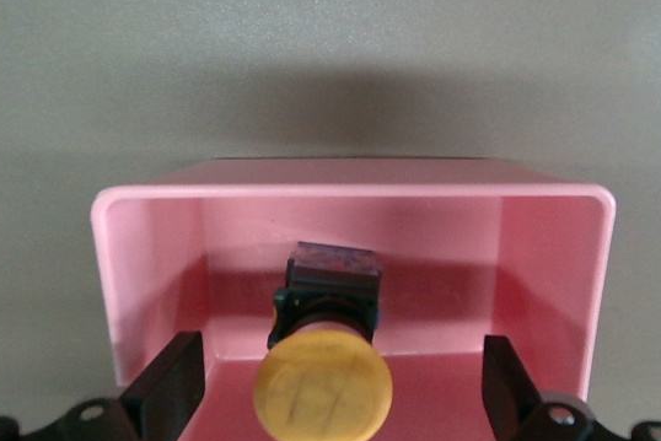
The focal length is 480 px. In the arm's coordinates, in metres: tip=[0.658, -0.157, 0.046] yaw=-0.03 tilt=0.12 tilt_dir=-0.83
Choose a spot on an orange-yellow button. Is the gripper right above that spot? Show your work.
Orange-yellow button: at (322, 396)
Going straight down, the gripper lands at: (347, 346)
Error right in the image ≈ -0.008 m
Error up in the image ≈ 0.006 m, after correcting for the viewing angle (in raw pixels, the point is below the landing spot)
Image right, in the arm's axes = (cos(yaw), sin(yaw)) = (cos(-0.03), sin(-0.03)) = (1.000, -0.030)
Image up, in the arm's axes = (-sin(yaw), cos(yaw)) = (0.030, 1.000)
Move = error right × image right + error up × image up = -0.008 × (1.000, -0.030) + 0.006 × (0.030, 1.000) = (-0.008, 0.006) m
New position = tip + move = (0.658, -0.157) + (-0.008, 0.006) = (0.650, -0.151) m
Distance to move = √((-0.008)² + 0.006²) = 0.010 m
Lined up (within 0.02 m)? 0.010 < 0.02, so yes
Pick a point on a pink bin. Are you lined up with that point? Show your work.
Pink bin: at (353, 192)
Going straight down, the gripper lands at: (347, 346)
Error right in the image ≈ 0.002 m
Error up in the image ≈ 0.060 m
Image right, in the arm's axes = (cos(yaw), sin(yaw)) = (cos(-0.03), sin(-0.03)) = (1.000, -0.030)
Image up, in the arm's axes = (-sin(yaw), cos(yaw)) = (0.030, 1.000)
Move = error right × image right + error up × image up = 0.002 × (1.000, -0.030) + 0.060 × (0.030, 1.000) = (0.004, 0.060) m
New position = tip + move = (0.658, -0.157) + (0.004, 0.060) = (0.662, -0.097) m
Distance to move = √(0.004² + 0.060²) = 0.060 m
Lined up (within 0.02 m)? 0.060 ≥ 0.02, so no
